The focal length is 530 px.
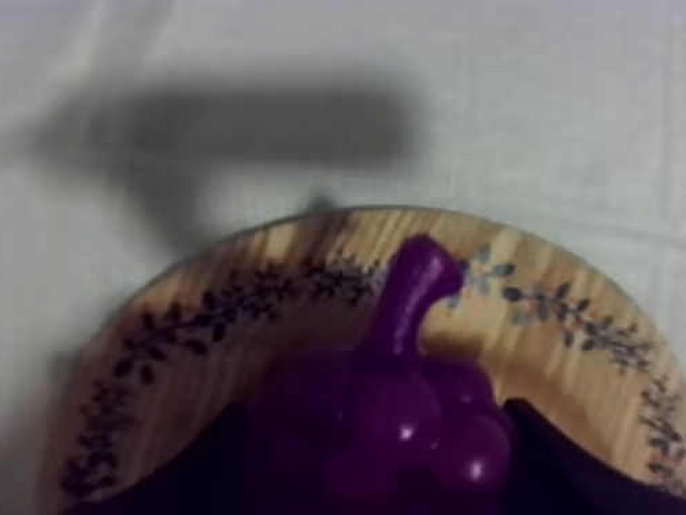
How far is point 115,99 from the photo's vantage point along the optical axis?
8.42 inches

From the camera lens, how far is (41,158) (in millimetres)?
214

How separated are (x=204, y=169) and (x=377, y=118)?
0.075 meters

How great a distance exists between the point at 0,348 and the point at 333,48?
0.681ft

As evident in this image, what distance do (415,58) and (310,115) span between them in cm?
5.3

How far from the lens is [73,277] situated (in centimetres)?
21.3

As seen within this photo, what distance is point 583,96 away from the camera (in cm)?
22.0

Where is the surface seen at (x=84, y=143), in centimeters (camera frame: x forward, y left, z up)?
(21.4, 11.6, 5.1)

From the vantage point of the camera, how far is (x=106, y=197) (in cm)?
21.4

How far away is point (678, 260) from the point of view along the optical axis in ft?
0.726

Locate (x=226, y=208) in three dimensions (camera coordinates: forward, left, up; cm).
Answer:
(21.4, 4.8, 2.0)

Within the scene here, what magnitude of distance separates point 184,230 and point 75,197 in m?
0.055

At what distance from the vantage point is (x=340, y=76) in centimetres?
21.6

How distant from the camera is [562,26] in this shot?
219mm

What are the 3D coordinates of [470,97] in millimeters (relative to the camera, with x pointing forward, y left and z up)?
(218, -55, 69)

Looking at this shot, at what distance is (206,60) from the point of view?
0.704 ft

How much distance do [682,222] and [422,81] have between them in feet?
0.477

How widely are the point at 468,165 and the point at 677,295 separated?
0.403 ft
